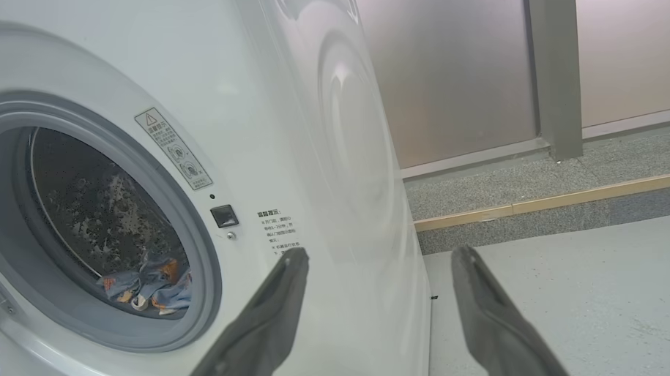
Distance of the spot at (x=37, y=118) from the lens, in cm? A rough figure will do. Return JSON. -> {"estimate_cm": 38}
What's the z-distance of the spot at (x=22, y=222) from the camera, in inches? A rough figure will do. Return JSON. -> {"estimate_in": 20}
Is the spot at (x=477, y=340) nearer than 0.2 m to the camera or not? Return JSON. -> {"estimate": true}
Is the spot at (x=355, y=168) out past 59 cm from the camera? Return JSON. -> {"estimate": false}
